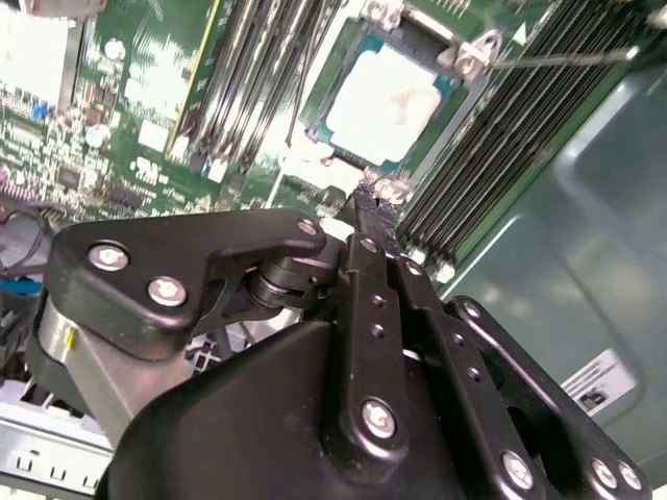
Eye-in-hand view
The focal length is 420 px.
In this image, the depth of the cpu at x=391, y=99 is roughly 7 inches.
Pixel x=36, y=211 appears at a camera distance of 9 inches.
The distance between the camera and pixel x=139, y=238 comes out to 3 inches.
For pixel x=349, y=308 versus pixel x=376, y=109, closer to the camera is pixel x=349, y=308.
From the lens, pixel x=452, y=36 is about 7 inches away.
